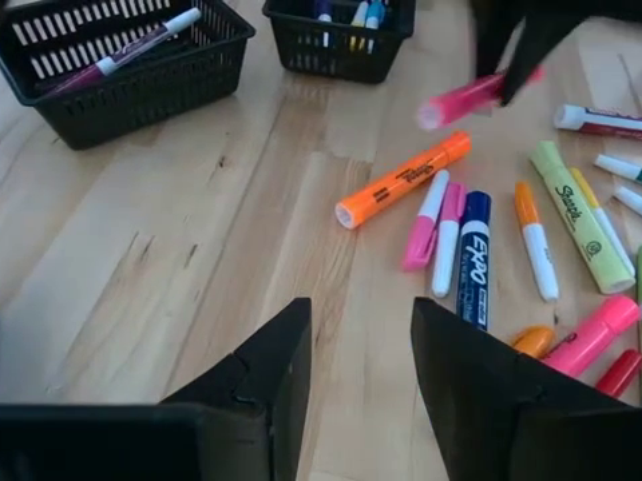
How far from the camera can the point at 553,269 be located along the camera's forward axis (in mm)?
264

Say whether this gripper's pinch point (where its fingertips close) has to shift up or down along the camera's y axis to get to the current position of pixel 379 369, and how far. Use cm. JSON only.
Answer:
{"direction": "down", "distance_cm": 4.6}

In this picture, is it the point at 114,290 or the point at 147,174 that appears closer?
the point at 114,290

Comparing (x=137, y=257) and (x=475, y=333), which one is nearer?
(x=475, y=333)

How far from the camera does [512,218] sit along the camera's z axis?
0.29 metres

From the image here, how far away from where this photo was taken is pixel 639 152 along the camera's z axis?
1.096ft

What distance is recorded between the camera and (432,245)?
26.4 centimetres

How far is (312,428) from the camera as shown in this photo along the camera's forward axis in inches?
7.98

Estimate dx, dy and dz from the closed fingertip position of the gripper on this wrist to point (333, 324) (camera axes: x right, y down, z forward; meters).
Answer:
(-0.004, 0.025, 0.125)

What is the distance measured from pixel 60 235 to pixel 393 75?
0.929 feet

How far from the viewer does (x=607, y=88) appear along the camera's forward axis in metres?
0.38

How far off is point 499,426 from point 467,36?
1.435 feet

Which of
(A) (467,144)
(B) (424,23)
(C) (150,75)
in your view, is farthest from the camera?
(B) (424,23)

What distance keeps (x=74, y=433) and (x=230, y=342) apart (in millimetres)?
194

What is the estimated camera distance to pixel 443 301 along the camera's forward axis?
0.25m

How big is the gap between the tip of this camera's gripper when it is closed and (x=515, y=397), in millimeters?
51

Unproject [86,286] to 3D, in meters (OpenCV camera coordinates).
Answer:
(-0.129, 0.025, 0.238)

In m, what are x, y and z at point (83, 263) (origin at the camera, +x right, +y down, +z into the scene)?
(-0.135, 0.013, 0.246)

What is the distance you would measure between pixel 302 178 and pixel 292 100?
8.4 centimetres

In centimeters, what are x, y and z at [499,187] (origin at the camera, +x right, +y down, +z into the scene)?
(12.5, -3.7, 30.2)

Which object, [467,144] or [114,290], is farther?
[467,144]

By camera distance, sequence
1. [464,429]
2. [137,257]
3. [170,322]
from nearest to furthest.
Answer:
[464,429] < [170,322] < [137,257]

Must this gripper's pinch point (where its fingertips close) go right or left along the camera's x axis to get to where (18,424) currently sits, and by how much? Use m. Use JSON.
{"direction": "left", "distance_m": 0.036}

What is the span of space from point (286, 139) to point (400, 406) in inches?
7.82

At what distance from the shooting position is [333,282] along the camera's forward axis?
24.9 cm

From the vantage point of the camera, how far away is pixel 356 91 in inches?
14.02

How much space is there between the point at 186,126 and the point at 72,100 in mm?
77
